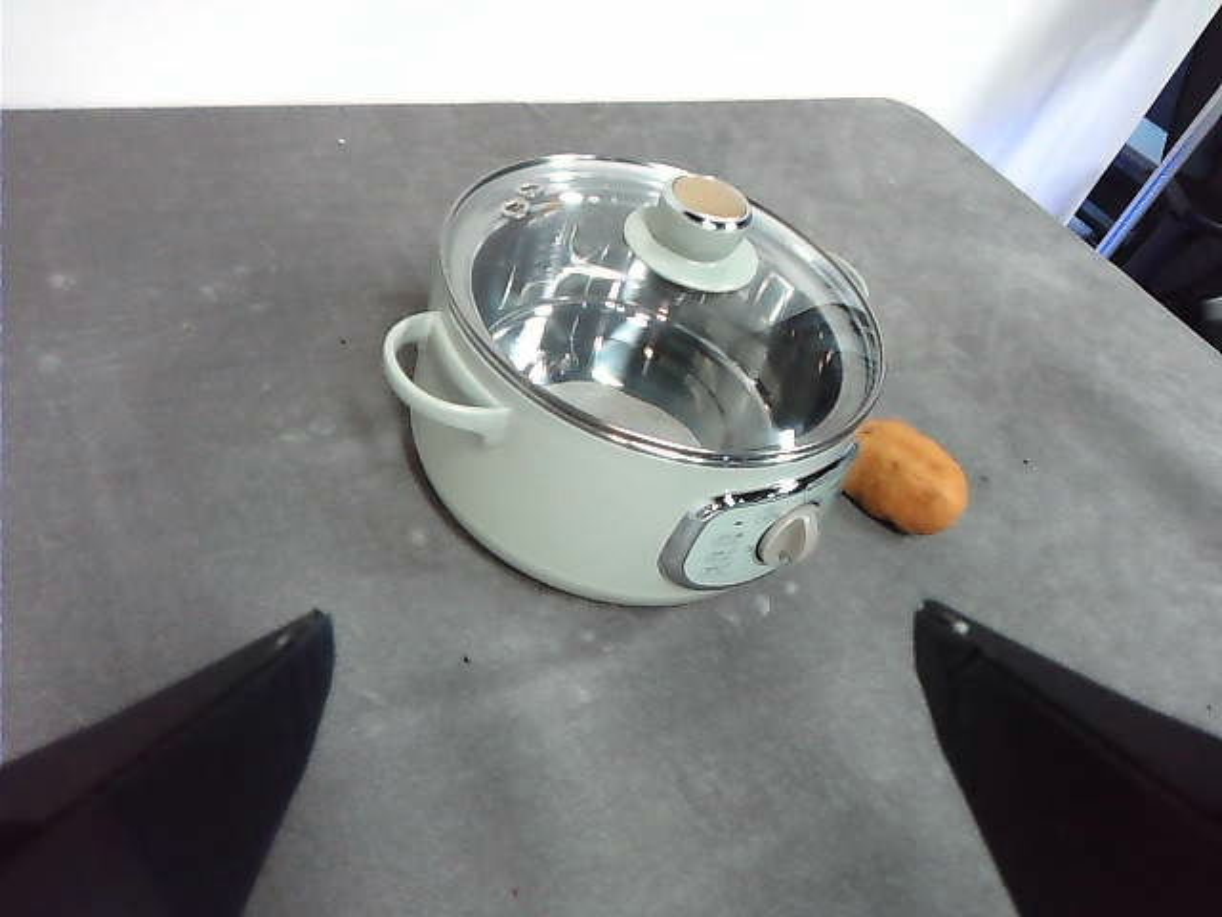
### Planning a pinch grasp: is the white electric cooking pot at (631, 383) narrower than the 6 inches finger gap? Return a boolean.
False

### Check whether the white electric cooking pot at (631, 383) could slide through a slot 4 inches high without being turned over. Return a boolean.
False

